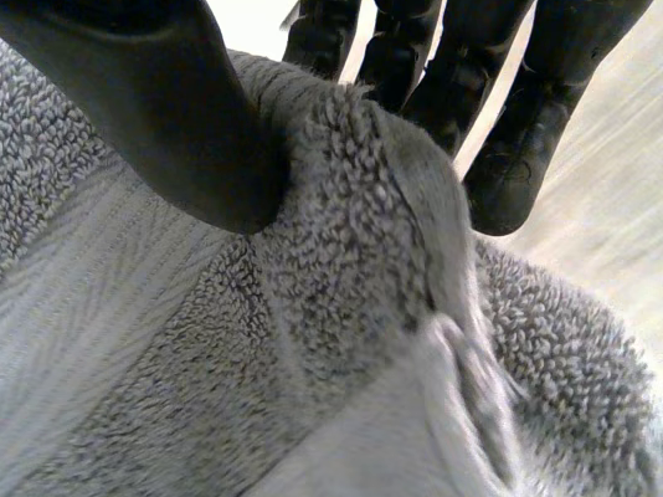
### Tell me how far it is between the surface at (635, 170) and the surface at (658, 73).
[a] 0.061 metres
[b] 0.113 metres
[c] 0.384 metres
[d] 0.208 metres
b

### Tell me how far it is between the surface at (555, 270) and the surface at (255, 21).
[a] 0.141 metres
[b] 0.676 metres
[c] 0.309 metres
b

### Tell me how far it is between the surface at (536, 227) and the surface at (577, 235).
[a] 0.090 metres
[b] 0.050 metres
b

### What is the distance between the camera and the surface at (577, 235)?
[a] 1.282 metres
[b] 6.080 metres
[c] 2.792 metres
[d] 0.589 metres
d

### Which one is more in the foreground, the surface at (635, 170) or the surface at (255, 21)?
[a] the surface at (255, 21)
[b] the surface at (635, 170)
b

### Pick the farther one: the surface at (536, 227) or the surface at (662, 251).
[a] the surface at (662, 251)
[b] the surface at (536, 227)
b

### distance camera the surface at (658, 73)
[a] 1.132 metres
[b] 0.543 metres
b

